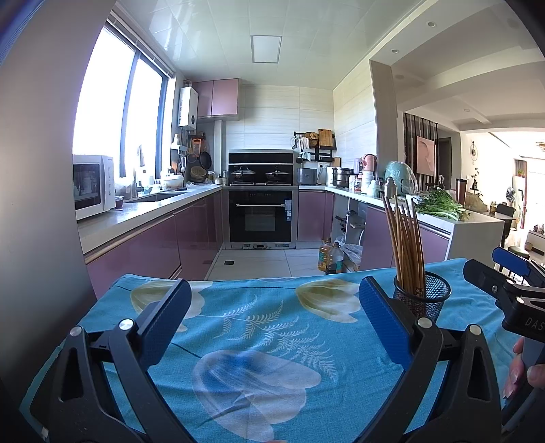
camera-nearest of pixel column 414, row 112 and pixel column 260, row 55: pixel column 260, row 55
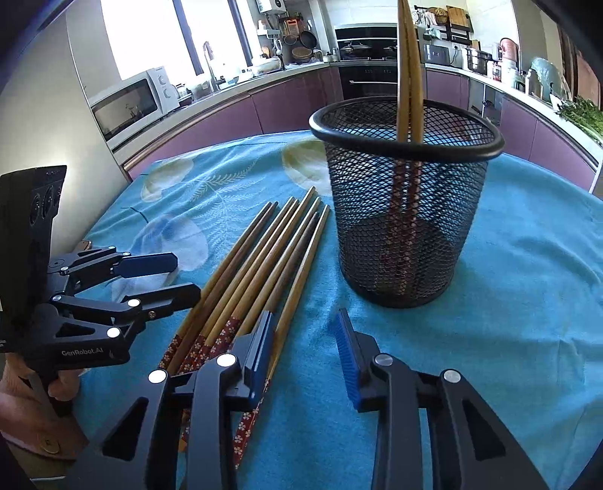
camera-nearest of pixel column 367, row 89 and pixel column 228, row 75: pixel column 228, row 75
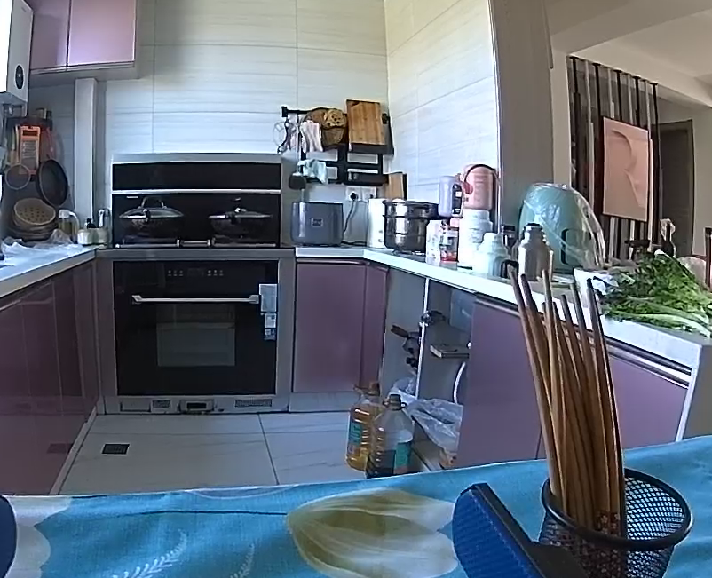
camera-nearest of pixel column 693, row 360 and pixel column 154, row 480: pixel column 693, row 360
